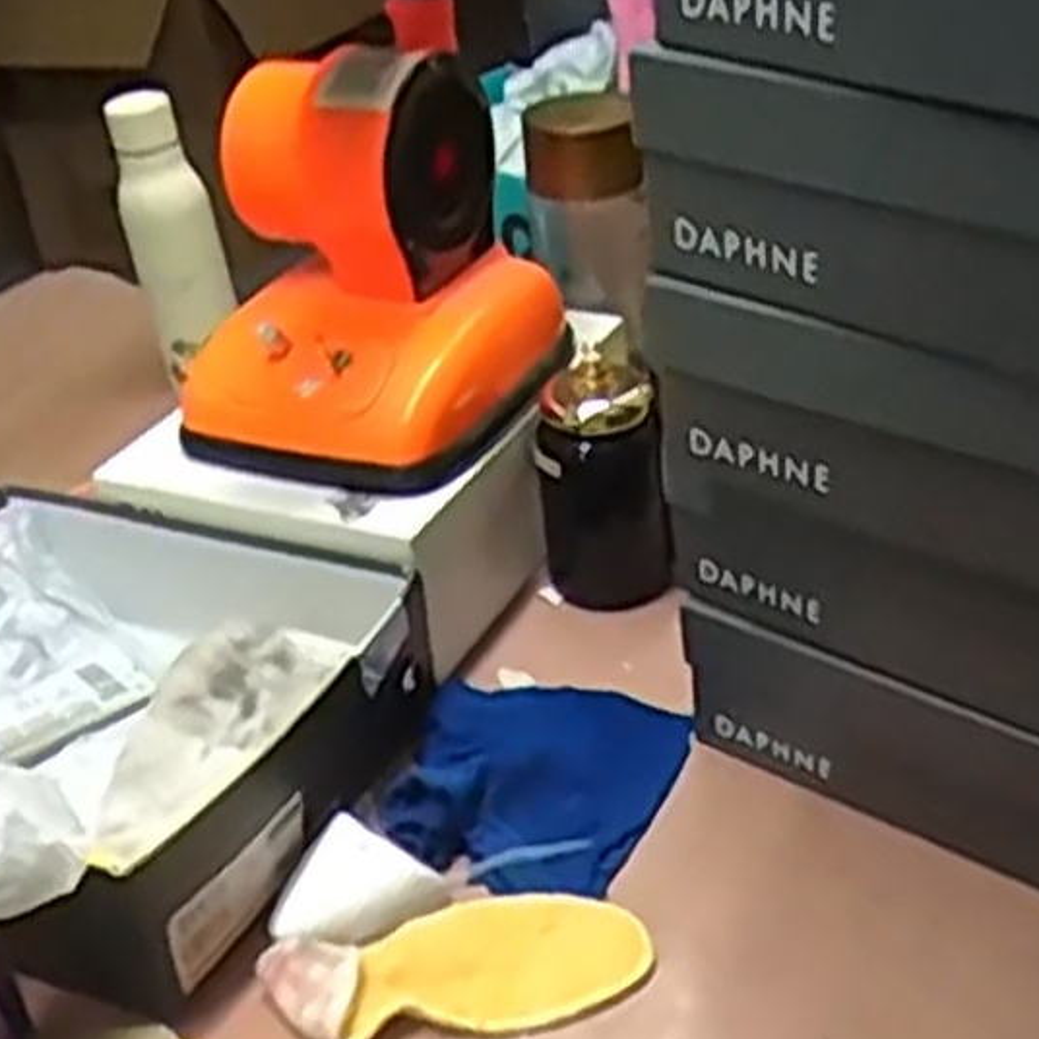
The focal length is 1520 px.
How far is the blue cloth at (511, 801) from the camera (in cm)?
81.7
